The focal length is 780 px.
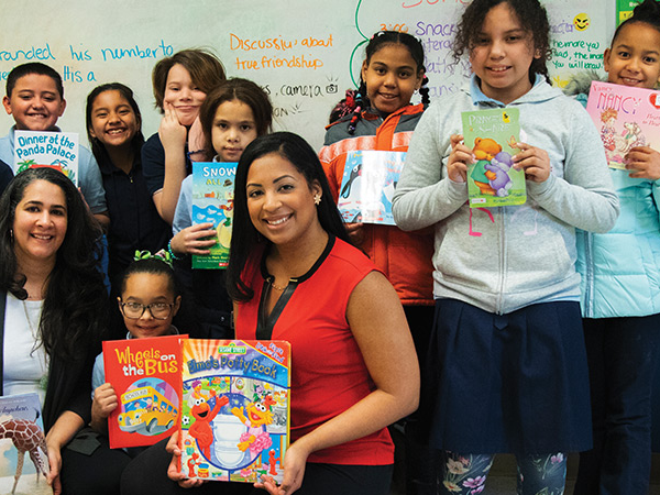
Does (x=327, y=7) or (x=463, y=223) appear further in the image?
(x=327, y=7)

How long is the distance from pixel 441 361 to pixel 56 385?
1.04m

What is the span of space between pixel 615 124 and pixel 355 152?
2.41ft

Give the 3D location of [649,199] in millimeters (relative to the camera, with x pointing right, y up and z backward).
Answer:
(917, 138, -2276)

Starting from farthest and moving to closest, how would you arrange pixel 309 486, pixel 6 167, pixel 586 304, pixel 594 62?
pixel 594 62 > pixel 6 167 > pixel 586 304 > pixel 309 486

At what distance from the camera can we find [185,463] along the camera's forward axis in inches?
68.4

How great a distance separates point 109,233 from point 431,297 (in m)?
1.31

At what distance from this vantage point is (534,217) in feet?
6.46

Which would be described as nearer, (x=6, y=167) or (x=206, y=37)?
(x=6, y=167)

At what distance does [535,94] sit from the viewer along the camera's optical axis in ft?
6.64

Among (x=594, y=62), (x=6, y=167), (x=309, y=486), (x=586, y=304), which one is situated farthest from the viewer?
(x=594, y=62)

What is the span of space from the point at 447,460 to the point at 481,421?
0.56 ft

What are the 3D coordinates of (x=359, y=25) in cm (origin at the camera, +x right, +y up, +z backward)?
(12, 95, -334)

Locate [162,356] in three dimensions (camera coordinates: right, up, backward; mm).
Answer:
(-433, -282, -1986)

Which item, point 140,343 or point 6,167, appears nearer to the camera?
point 140,343

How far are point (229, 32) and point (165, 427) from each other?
2.02 m

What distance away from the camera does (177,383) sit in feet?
6.62

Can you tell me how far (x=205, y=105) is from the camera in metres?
2.56

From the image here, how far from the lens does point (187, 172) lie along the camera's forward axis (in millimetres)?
2733

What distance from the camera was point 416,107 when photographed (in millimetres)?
2445

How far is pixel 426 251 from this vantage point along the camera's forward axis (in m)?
2.24

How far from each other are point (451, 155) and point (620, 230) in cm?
64

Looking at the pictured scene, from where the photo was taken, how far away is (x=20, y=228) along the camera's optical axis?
2.12 meters
